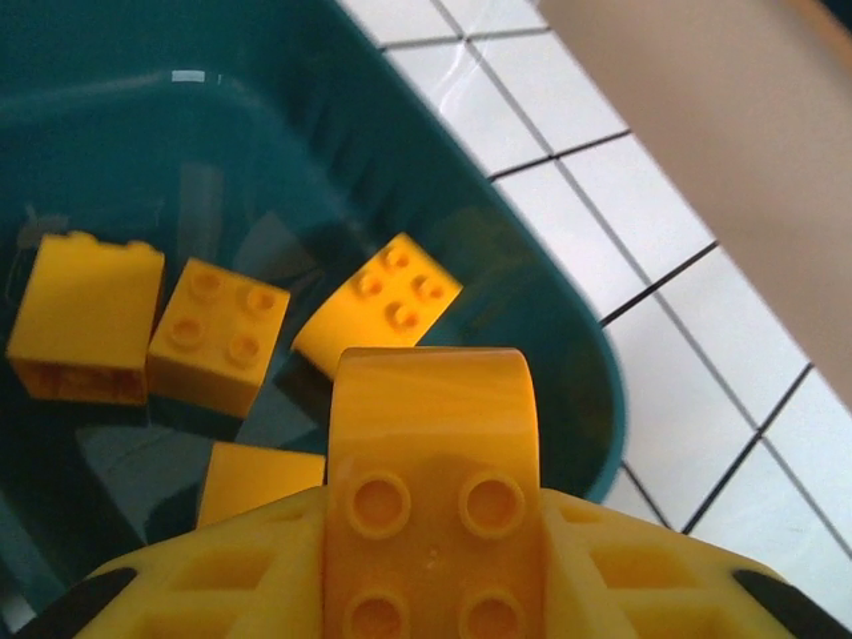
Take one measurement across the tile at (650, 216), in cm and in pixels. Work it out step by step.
True size ≈ 9.4 cm
Edge pixels: (598, 146), (683, 260)
Size in the image = √((683 − 598)² + (260 − 146)²) = 142 px
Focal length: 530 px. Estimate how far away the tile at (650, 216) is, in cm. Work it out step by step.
Depth = focal length × true size ÷ size in the image = 530 × 9.4 ÷ 142 = 35.1 cm
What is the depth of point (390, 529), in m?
0.073
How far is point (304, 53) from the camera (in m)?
0.213
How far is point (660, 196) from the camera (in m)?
0.359
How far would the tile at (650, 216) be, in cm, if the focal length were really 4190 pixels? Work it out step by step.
Depth = focal length × true size ÷ size in the image = 4190 × 9.4 ÷ 142 = 277.4 cm
